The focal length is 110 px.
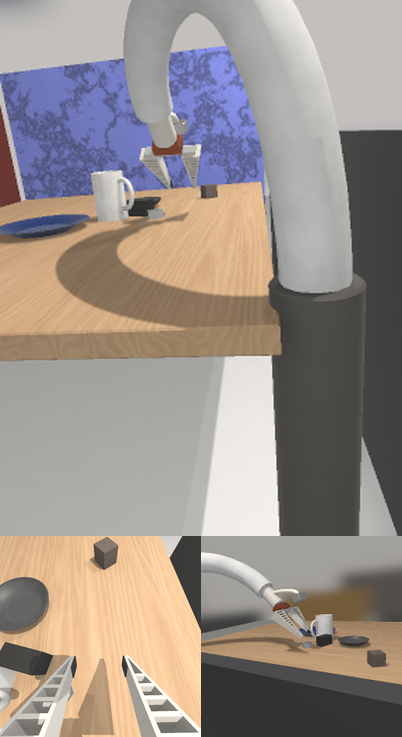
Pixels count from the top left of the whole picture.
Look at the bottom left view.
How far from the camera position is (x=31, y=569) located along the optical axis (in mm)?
232

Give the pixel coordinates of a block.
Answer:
(23, 659)

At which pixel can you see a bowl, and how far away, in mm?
(20, 603), 199 mm

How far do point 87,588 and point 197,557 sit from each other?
1.596 ft

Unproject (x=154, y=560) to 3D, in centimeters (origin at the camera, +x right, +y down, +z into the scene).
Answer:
(11.9, -16.7, 23.2)

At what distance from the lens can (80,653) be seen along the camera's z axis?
0.170m

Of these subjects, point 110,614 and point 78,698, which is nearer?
point 78,698

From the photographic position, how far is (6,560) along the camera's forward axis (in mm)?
243

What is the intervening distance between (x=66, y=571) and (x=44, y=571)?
0.048 metres

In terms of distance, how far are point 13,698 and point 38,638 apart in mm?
94

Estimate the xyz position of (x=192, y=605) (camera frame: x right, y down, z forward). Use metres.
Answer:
(0.387, -0.131, 0.443)

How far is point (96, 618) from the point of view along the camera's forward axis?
0.622 feet

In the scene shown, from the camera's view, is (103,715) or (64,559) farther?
(64,559)

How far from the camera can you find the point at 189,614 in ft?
0.618

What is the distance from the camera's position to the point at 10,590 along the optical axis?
0.201m

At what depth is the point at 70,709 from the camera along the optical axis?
0.477 ft

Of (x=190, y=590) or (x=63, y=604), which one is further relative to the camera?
(x=190, y=590)

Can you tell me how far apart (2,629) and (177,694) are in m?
0.280

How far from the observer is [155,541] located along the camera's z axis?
0.252m
